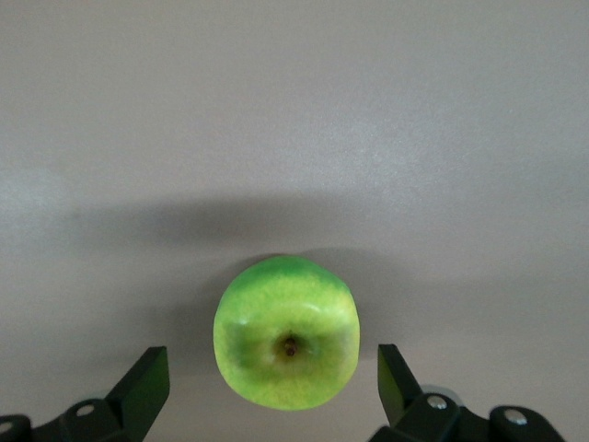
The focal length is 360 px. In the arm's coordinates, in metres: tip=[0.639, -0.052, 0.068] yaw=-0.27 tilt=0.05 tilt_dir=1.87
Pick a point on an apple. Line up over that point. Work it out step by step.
Apple: at (286, 318)
Spot straight below the gripper: (274, 344)
Error right in the picture ~ 0.006 m
Error up in the picture ~ 0.013 m
Picture right, in the arm's axes = (cos(yaw), sin(yaw)) = (cos(-0.27), sin(-0.27)) = (0.964, -0.267)
Picture up, in the arm's axes = (-sin(yaw), cos(yaw)) = (0.267, 0.964)
Move = error right * picture right + error up * picture up = 0.006 * (0.964, -0.267) + 0.013 * (0.267, 0.964) = (0.009, 0.011) m
Goal = tip + move = (0.639, -0.052) + (0.009, 0.011) = (0.648, -0.041) m
Length of the move = sqrt(0.009**2 + 0.011**2) = 0.014 m
Lined up before the move (within 0.02 m)? 0.014 < 0.02, so yes
